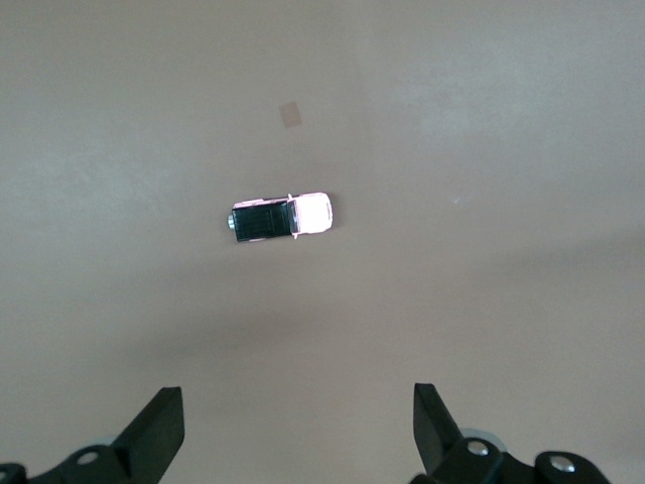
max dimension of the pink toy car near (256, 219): 134 mm
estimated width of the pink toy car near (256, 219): 47 mm
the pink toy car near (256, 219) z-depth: 498 mm
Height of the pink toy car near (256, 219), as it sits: 33 mm
